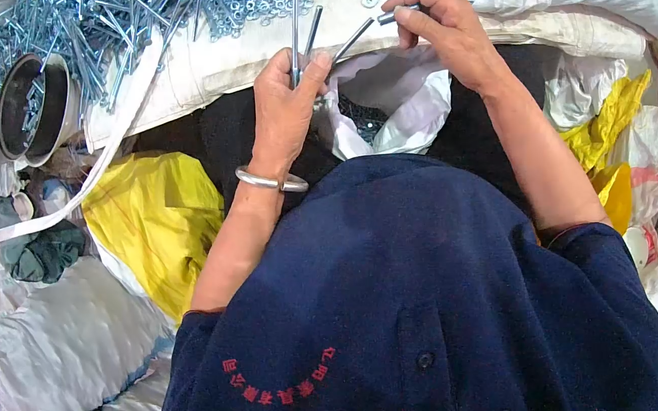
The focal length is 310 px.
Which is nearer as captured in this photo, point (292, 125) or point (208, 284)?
point (292, 125)

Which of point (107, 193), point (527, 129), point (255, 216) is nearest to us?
point (527, 129)

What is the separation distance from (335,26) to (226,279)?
0.345m

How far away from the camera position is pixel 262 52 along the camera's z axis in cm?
37.0

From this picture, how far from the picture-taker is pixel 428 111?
524mm

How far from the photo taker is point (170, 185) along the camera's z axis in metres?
0.545

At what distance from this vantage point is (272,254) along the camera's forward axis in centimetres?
31.0

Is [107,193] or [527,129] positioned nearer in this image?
[527,129]

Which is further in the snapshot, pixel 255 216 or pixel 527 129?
pixel 255 216

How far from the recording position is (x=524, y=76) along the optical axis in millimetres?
509

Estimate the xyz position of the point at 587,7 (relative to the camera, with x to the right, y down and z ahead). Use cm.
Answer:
(44.8, -34.3, 31.4)

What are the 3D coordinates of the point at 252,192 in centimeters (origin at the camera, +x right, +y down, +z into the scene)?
(-7.9, -1.2, 31.4)

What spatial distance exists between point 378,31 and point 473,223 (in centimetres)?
28.3

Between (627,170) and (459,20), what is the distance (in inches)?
21.49

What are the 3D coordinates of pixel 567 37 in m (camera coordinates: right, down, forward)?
(0.386, -0.271, 0.337)

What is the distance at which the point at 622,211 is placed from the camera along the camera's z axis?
441 millimetres

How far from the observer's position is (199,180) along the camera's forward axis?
0.569 metres

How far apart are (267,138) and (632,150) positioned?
32.17 inches

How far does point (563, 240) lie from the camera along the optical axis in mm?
250

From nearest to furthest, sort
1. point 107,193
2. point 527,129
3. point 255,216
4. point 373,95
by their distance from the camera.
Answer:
point 527,129 < point 255,216 < point 107,193 < point 373,95

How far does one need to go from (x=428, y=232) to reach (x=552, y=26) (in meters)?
0.413

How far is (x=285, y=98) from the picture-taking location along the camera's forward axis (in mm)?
290

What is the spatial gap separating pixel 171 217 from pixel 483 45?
0.497 m
